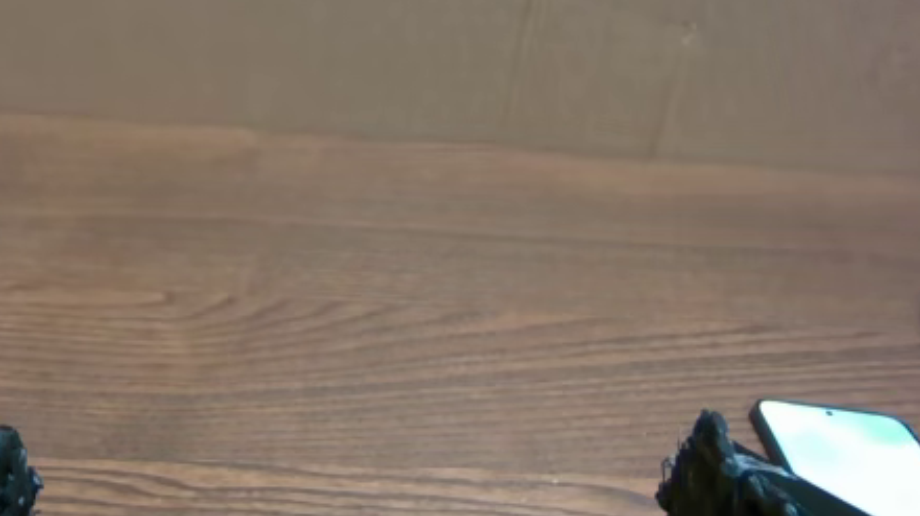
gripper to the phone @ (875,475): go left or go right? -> right
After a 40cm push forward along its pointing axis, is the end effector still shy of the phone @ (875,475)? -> nope
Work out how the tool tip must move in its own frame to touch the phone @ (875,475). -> right: 23.7cm; down: 16.9cm; forward: 15.8cm
